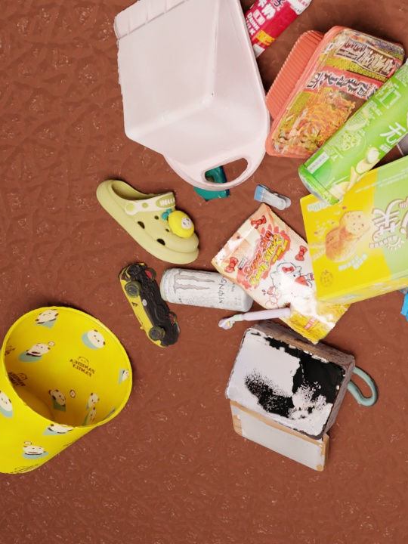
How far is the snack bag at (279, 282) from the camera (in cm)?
106.9
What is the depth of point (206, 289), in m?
1.099
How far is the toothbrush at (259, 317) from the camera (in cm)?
109.2
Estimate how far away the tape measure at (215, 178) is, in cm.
106.9
